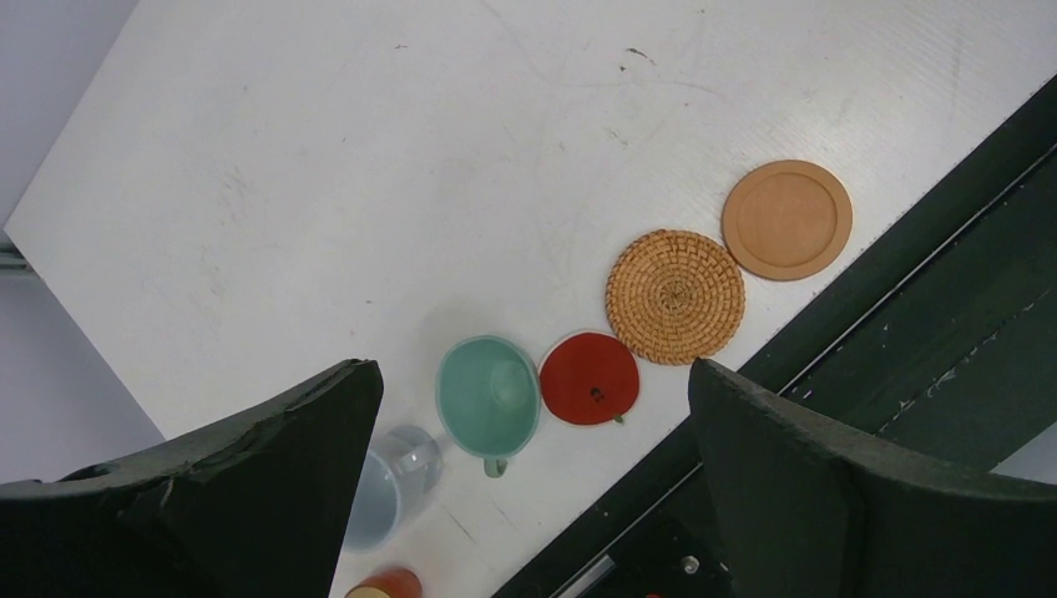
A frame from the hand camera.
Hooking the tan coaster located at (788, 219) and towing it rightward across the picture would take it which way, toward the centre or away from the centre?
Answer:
away from the centre
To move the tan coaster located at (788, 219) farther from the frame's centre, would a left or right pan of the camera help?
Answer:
left
